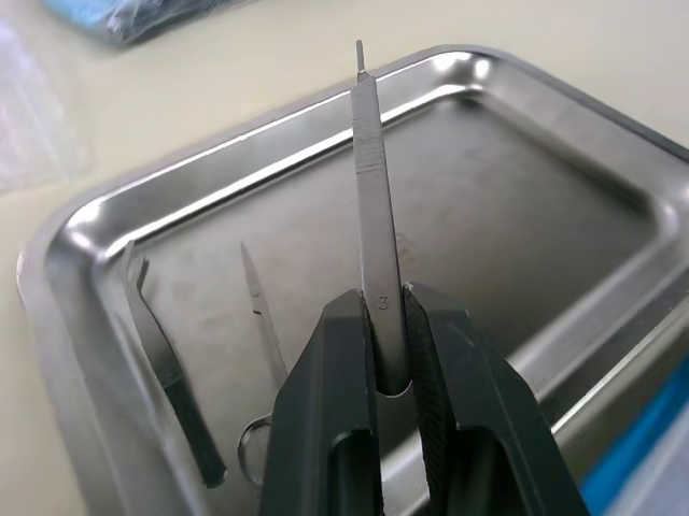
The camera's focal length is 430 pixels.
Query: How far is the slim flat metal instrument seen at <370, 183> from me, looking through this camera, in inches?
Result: Around 4.6in.
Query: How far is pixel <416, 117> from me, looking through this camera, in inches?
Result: Around 11.4in.
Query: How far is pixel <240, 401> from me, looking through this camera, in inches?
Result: Around 6.9in.
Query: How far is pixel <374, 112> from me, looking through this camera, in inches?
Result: Around 5.3in.
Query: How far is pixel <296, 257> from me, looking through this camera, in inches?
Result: Around 8.7in.
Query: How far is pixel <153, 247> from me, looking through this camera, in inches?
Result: Around 8.8in.
